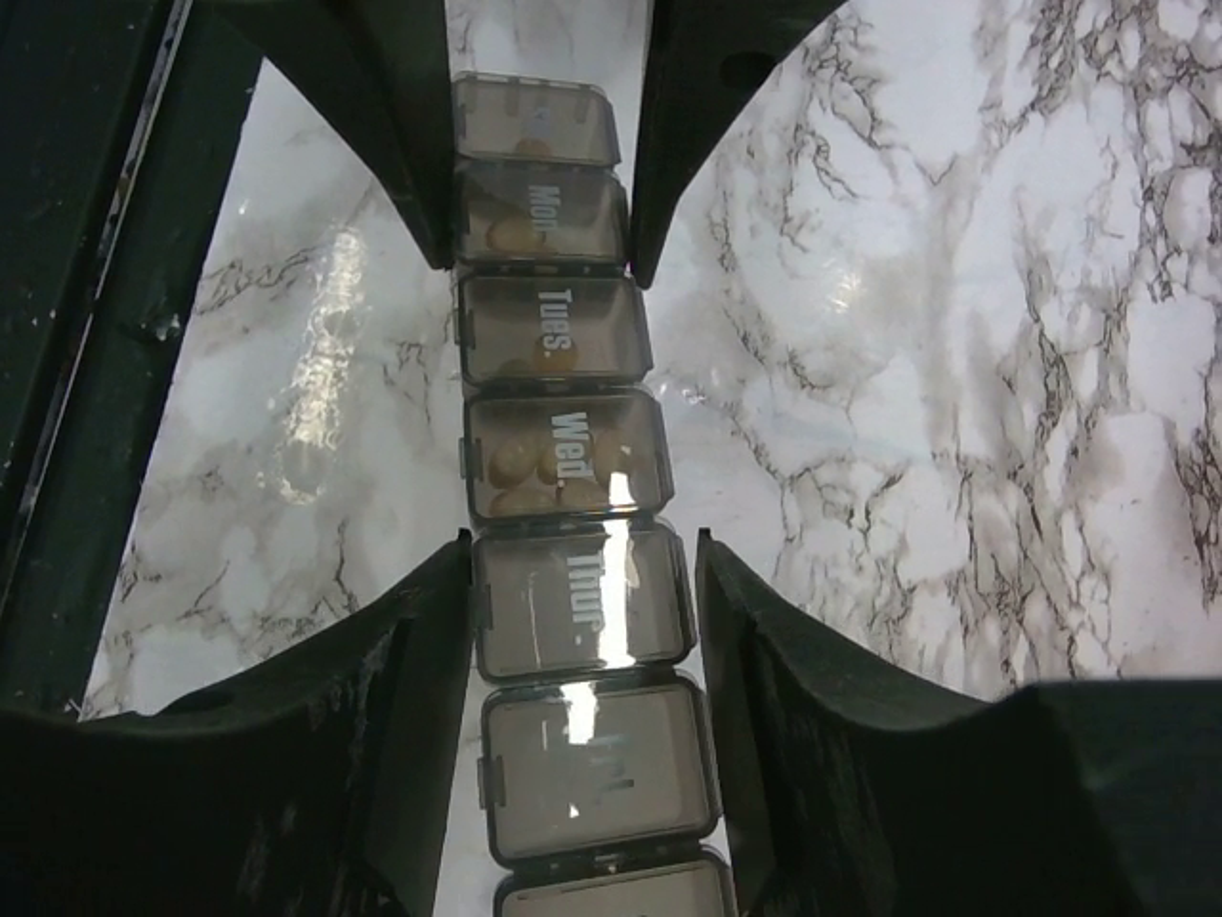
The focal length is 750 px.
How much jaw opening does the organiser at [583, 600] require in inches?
1.0 inches
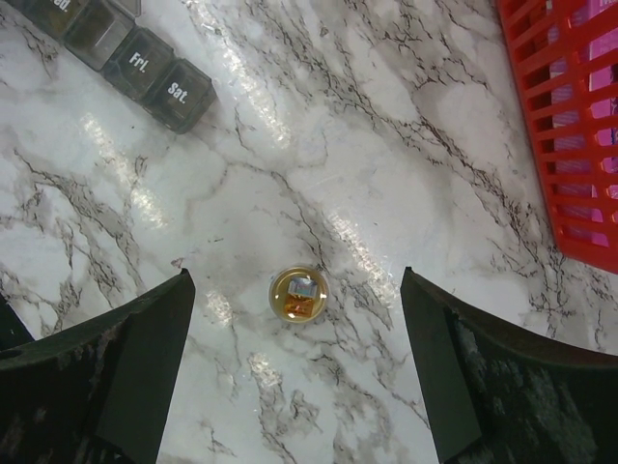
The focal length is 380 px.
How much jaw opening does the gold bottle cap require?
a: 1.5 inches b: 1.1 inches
a
